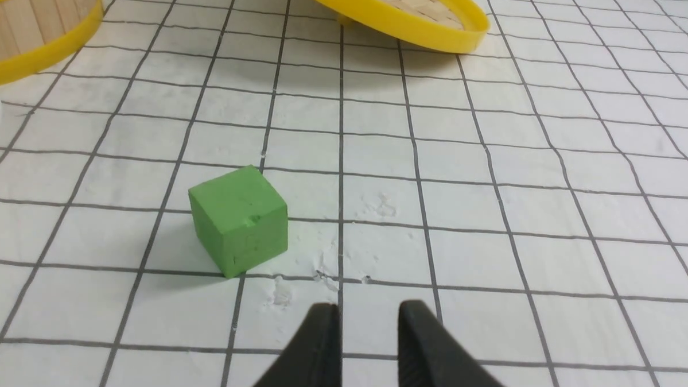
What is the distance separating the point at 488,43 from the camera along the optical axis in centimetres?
45.4

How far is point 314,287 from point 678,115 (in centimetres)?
32.7

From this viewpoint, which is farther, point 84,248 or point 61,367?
point 84,248

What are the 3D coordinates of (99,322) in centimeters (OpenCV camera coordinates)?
(-10.7, 5.7, 22.8)

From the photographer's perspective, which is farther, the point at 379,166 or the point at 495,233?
the point at 379,166

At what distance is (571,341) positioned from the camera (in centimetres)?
24.4

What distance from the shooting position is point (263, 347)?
0.23 m

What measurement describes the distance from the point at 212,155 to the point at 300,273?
0.10m

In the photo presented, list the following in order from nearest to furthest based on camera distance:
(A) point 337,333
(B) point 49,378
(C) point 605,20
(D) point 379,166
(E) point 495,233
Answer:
1. (A) point 337,333
2. (B) point 49,378
3. (E) point 495,233
4. (D) point 379,166
5. (C) point 605,20

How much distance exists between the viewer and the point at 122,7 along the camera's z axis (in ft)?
1.44

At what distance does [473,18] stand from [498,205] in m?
0.22

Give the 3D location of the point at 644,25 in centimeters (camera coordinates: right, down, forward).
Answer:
(29.3, -16.4, 51.3)

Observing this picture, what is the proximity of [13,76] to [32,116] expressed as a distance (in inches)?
1.83

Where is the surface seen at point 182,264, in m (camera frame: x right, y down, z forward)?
(-0.079, 0.035, 0.255)

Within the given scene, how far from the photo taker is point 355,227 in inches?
11.17

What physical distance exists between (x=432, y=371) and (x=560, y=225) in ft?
0.80

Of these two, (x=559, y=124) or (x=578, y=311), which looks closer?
(x=578, y=311)

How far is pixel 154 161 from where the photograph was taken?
1.006 feet

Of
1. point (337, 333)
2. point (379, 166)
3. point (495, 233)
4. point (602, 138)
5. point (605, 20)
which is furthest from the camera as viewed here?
point (605, 20)

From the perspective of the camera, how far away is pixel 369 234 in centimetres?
28.1

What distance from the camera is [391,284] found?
0.26 meters

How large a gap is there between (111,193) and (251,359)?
129 mm

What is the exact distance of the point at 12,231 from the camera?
0.26 meters
